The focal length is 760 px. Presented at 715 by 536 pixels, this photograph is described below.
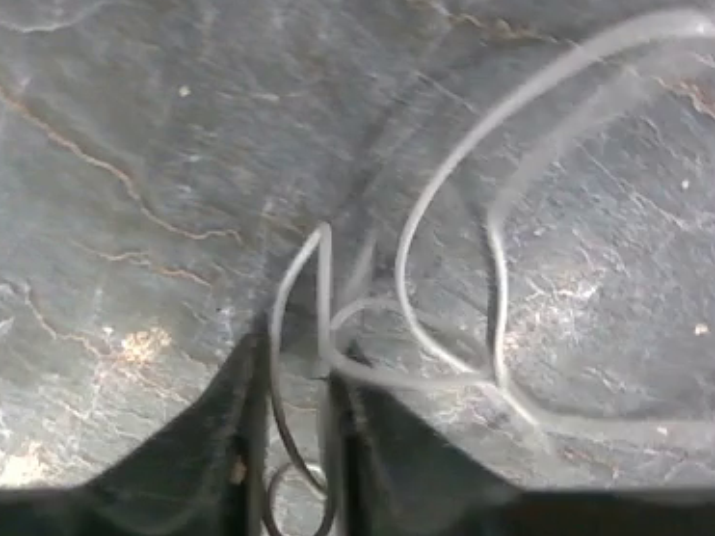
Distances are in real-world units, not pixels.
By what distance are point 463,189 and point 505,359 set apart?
0.040 metres

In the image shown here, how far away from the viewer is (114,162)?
0.133 meters

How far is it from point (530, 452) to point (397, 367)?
39 millimetres

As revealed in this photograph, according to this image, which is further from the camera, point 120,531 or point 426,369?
point 426,369

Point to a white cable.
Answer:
(498, 286)

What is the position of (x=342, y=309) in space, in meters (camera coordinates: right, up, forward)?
(-0.003, -0.008, 0.151)

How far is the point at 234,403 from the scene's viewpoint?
10.7 cm

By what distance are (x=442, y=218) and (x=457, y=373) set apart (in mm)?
35

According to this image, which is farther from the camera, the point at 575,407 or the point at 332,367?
the point at 575,407

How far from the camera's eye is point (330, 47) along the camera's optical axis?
12.9 cm

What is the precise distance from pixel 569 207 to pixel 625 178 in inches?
0.46

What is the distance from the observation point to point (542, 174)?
0.474 ft

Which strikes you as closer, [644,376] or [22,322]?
[22,322]

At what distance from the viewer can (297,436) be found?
16.2cm

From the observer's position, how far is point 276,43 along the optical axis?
12.8 cm

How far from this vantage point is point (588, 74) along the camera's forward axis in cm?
13.8

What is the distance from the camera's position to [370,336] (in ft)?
0.506

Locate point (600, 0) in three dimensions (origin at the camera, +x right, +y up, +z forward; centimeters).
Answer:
(4.2, 4.6, 13.2)
